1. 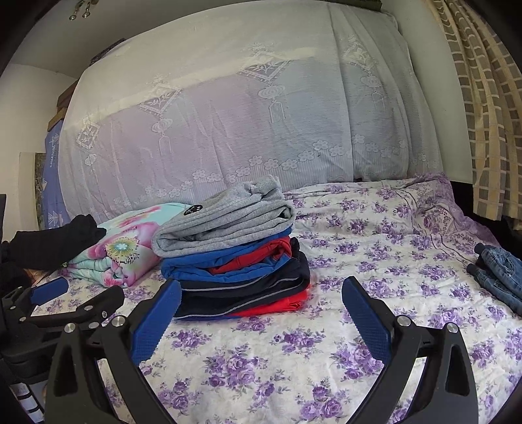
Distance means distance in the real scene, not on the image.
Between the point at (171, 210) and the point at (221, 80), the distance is 53.9 centimetres.
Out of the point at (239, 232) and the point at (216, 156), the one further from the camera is the point at (216, 156).
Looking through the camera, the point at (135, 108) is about 65.4 centimetres away.
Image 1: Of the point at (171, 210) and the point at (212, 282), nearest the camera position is the point at (212, 282).
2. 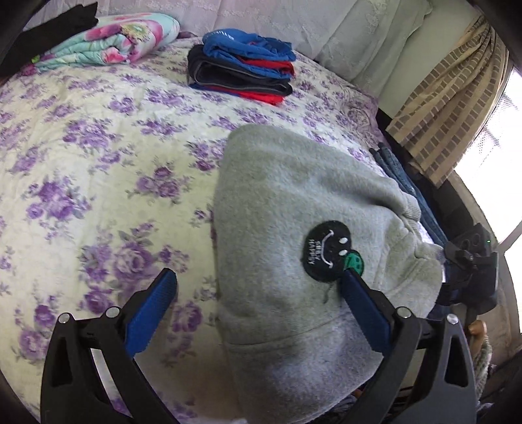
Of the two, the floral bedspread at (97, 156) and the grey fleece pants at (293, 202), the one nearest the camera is the grey fleece pants.
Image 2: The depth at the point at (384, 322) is 6.1 centimetres.
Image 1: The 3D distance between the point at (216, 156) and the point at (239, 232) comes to 49.6 centimetres.
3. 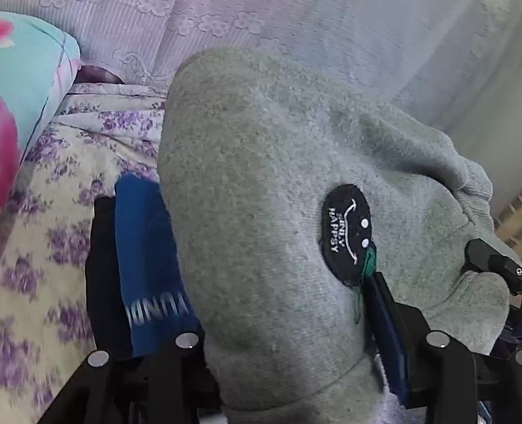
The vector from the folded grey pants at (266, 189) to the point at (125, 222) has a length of 19.3 centimetres.
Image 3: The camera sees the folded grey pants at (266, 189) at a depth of 8.2 centimetres.
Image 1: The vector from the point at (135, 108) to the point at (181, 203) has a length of 50.9 centimetres.
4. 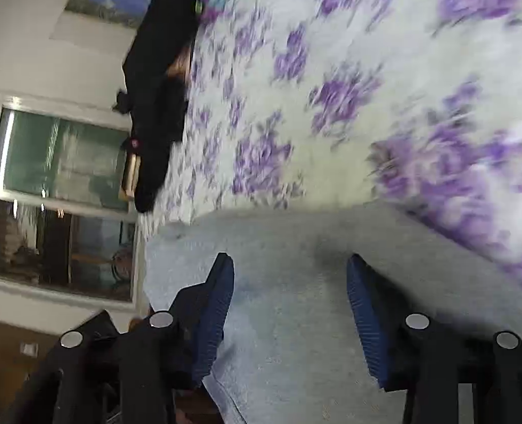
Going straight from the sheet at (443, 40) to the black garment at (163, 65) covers 72.3 centimetres.
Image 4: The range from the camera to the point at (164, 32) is 62.7 centimetres.
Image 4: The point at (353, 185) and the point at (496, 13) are 11.2 centimetres apart.
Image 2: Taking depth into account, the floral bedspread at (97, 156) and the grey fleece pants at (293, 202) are 18.3 centimetres apart.
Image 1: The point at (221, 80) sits 63.5 centimetres from the camera.
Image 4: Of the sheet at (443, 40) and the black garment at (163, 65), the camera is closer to the sheet.
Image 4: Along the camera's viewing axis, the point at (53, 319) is 157.8 centimetres out.
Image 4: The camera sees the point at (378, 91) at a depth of 14.8 centimetres.
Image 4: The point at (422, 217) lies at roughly 11.7 centimetres from the camera.
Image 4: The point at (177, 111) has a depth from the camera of 67.6 centimetres.
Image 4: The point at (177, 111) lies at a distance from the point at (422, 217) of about 65.9 centimetres.
